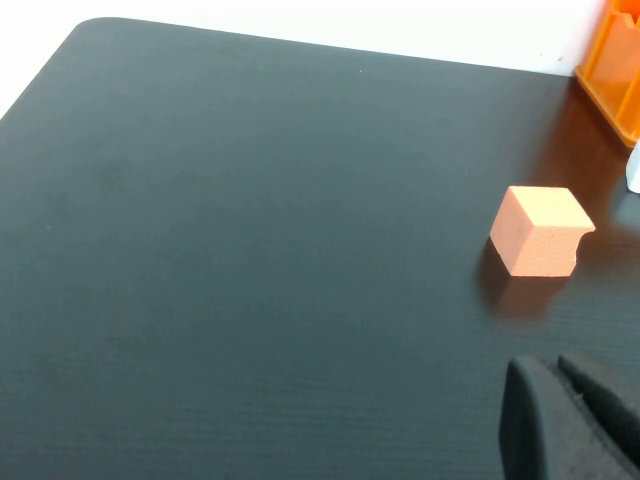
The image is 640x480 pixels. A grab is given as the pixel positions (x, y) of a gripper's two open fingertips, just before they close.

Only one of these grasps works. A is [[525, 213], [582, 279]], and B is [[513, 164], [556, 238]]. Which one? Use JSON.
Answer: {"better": "A", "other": "finger_hits_object"}

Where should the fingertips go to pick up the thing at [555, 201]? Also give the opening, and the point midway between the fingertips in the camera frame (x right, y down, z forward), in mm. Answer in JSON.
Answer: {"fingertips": [[470, 247], [590, 239]], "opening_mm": 78, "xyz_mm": [125, -2, 351]}

